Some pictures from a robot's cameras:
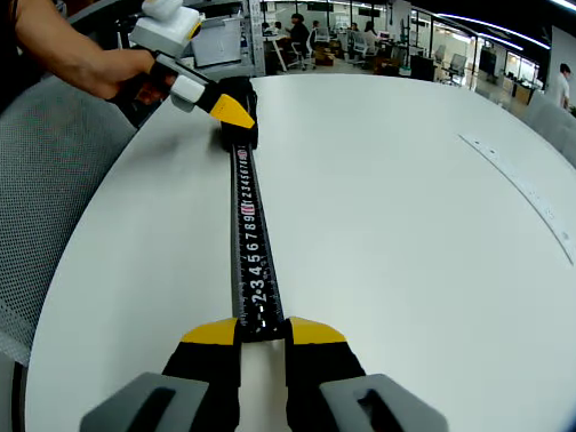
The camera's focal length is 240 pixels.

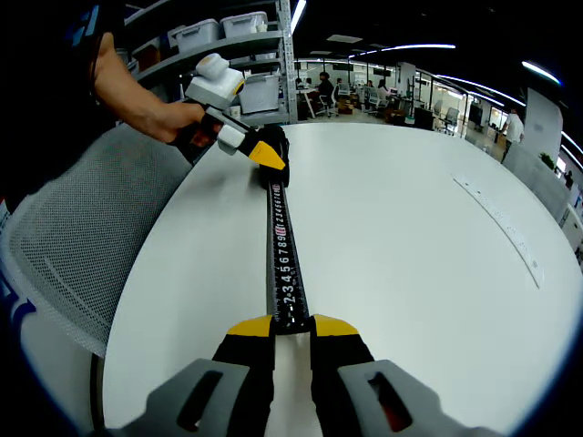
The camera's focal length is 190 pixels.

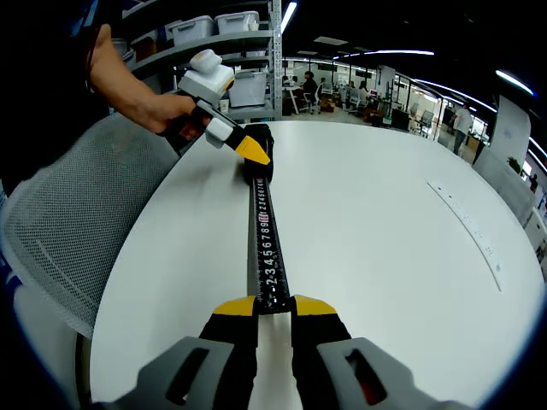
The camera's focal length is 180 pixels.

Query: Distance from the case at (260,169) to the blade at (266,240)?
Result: 0.139 metres
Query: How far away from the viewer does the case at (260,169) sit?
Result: 0.267 metres
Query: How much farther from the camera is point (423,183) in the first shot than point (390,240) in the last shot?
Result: 0.044 metres
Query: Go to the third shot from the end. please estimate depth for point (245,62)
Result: 1.038 metres
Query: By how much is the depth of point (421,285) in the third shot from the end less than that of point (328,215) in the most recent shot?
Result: 0.079 metres
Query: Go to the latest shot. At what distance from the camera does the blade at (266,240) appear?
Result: 0.162 metres
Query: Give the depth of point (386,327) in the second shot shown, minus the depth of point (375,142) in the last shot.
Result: -0.348 metres
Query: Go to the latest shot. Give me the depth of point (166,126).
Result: 0.224 metres
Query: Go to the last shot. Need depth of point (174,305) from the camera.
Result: 0.138 metres
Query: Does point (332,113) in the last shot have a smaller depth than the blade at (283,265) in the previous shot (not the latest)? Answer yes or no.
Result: no
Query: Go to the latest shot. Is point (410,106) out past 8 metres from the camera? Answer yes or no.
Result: no
